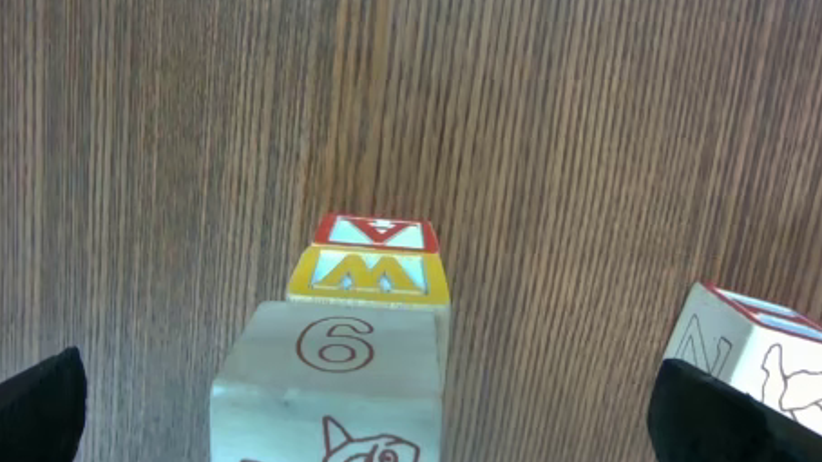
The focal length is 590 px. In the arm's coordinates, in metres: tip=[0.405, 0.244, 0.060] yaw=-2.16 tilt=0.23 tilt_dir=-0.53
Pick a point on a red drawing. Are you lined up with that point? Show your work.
Red drawing: pixel (334, 352)
Spot straight below the gripper: (366, 388)
Error right in the image ≈ -0.004 m
Error up in the image ≈ 0.009 m
Image right, in the arm's axes = (cos(yaw), sin(yaw)) = (cos(-2.16), sin(-2.16)) = (-0.556, -0.831)
Image up, in the arm's axes = (-sin(yaw), cos(yaw)) = (0.831, -0.556)
Move = error right * image right + error up * image up = -0.004 * (-0.556, -0.831) + 0.009 * (0.831, -0.556) = (0.010, -0.002) m
Goal = tip + move = (0.405, 0.244) + (0.010, -0.002) = (0.415, 0.242) m
Length of the move = sqrt(0.010^2 + (-0.002)^2) = 0.010 m
Lined up (within 0.02 m)? 0.010 < 0.02, so yes
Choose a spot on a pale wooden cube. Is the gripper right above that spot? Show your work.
Pale wooden cube: pixel (326, 388)
Spot straight below the gripper: (366, 388)
Error right in the image ≈ -0.004 m
Error up in the image ≈ 0.009 m
Image right, in the arm's axes = (cos(yaw), sin(yaw)) = (cos(-2.16), sin(-2.16)) = (-0.556, -0.831)
Image up, in the arm's axes = (-sin(yaw), cos(yaw)) = (0.831, -0.556)
Move = error right * image right + error up * image up = -0.004 * (-0.556, -0.831) + 0.009 * (0.831, -0.556) = (0.010, -0.002) m
Goal = tip + move = (0.405, 0.244) + (0.010, -0.002) = (0.415, 0.242) m
Length of the move = sqrt(0.010^2 + (-0.002)^2) = 0.010 m
Lined up (within 0.02 m)? 0.010 < 0.02, so yes
